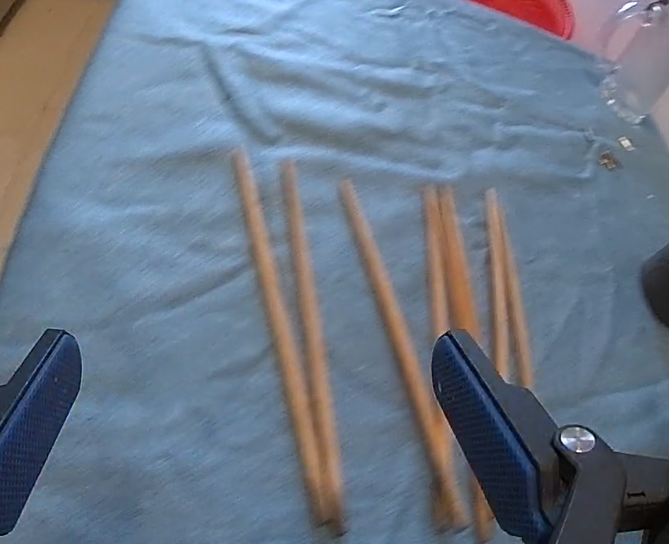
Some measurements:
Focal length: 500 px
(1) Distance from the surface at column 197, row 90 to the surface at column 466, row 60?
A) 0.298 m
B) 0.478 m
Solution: A
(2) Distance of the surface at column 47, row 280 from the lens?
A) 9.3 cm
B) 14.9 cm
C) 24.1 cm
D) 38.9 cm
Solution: C
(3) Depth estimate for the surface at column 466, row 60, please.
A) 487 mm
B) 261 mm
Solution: A
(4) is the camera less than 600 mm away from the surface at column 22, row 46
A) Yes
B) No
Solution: B
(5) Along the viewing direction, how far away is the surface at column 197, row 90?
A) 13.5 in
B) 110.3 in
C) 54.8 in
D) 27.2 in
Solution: A
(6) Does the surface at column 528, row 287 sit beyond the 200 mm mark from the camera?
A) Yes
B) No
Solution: A
